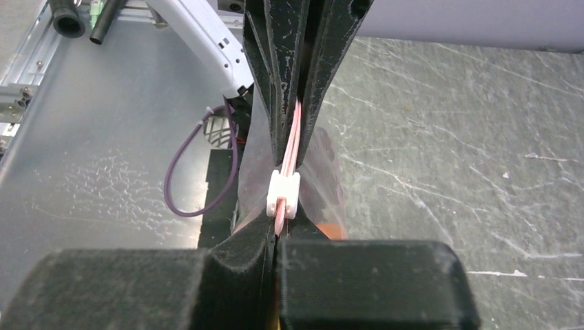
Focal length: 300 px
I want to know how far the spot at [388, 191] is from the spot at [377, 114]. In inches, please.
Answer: 6.4
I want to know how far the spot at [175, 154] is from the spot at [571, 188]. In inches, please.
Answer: 29.4
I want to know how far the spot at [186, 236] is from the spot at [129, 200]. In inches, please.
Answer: 4.9
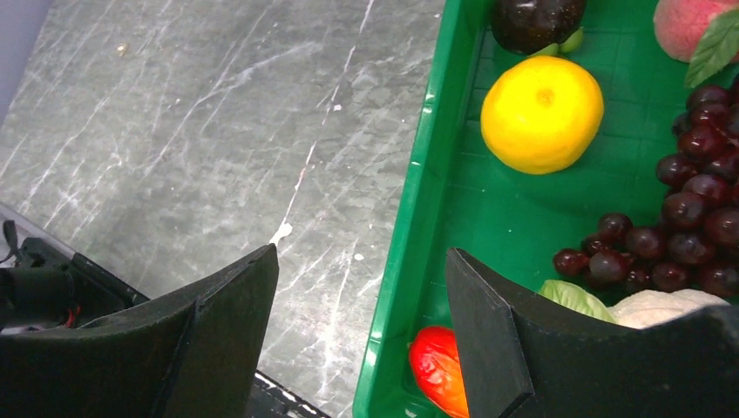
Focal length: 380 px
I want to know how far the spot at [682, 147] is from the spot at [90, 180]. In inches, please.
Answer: 23.1
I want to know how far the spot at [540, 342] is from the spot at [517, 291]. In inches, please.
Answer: 1.3
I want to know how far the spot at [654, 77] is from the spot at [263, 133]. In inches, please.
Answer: 13.3
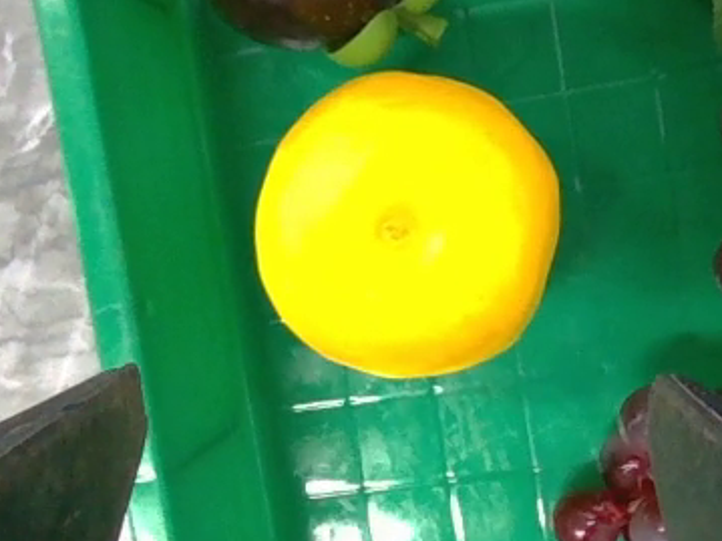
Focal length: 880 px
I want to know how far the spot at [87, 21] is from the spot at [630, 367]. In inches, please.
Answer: 6.8
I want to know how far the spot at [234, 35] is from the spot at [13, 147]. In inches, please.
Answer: 3.2
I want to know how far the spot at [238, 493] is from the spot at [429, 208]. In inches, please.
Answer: 4.4
